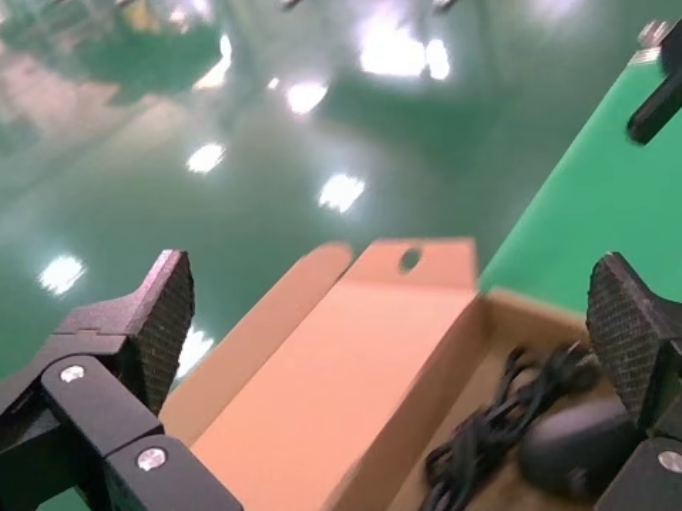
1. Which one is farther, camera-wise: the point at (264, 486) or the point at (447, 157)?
The point at (447, 157).
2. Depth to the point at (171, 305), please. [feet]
0.5 ft.
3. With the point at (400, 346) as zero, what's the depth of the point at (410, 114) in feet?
5.4 ft.
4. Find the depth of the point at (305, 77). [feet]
8.4 ft.
